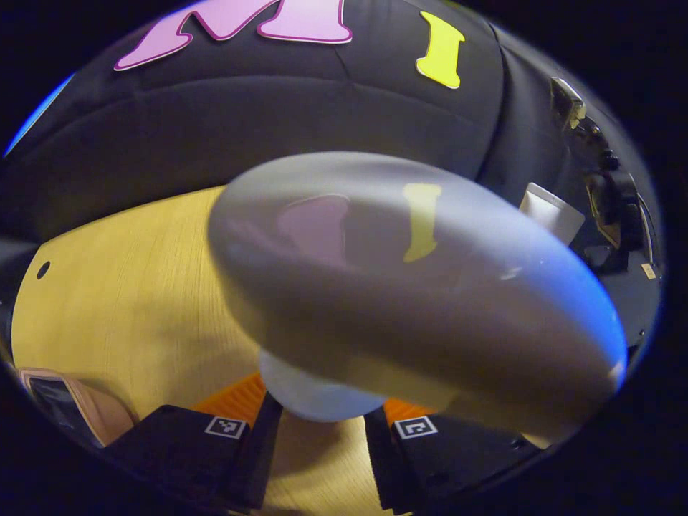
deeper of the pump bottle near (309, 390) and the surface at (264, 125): surface at (264, 125)
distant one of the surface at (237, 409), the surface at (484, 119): surface at (484, 119)
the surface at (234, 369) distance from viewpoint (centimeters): 16.1
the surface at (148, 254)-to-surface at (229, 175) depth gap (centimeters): 11.5
